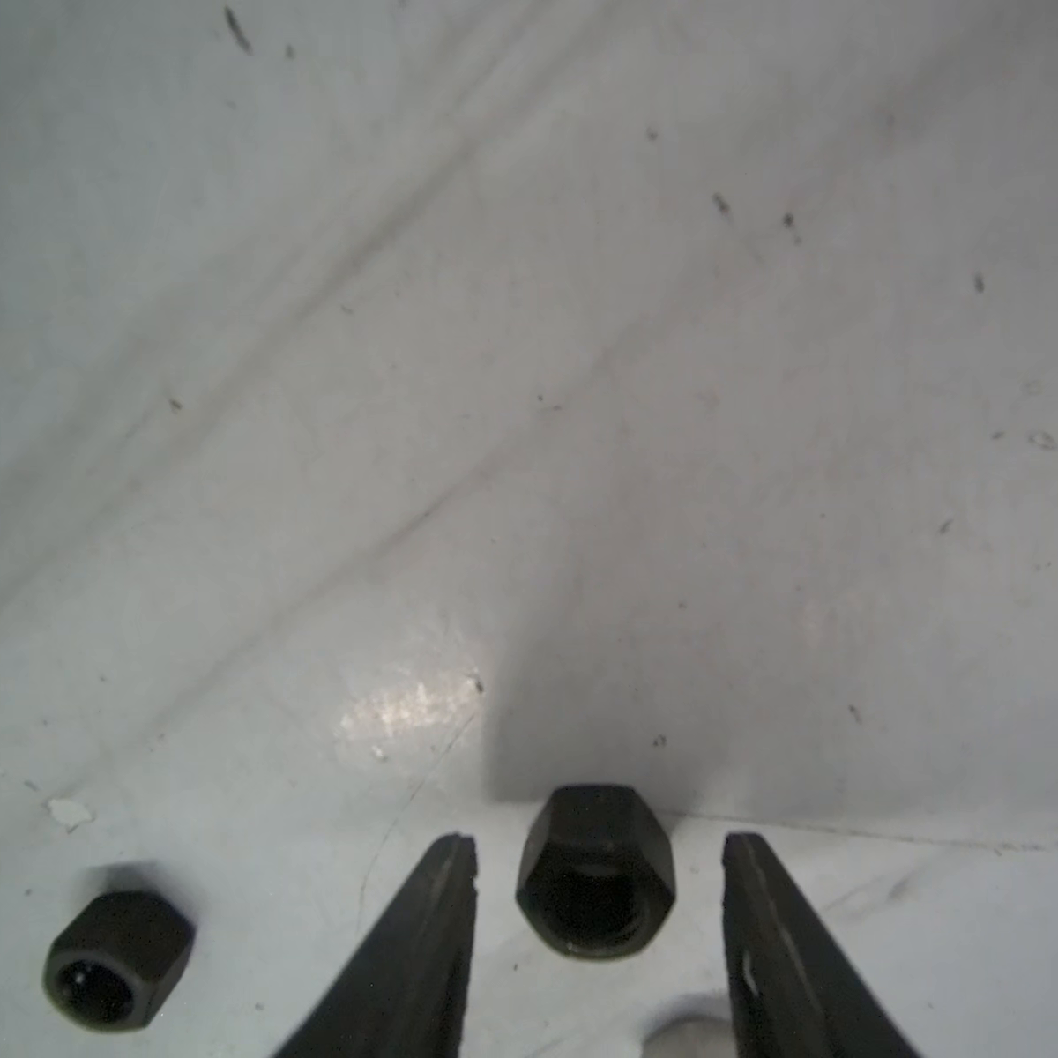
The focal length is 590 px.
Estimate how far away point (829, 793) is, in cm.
10.2
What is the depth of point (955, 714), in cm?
9.7
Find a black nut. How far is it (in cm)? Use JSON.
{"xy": [595, 883], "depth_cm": 9.6}
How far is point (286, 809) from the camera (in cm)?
11.0
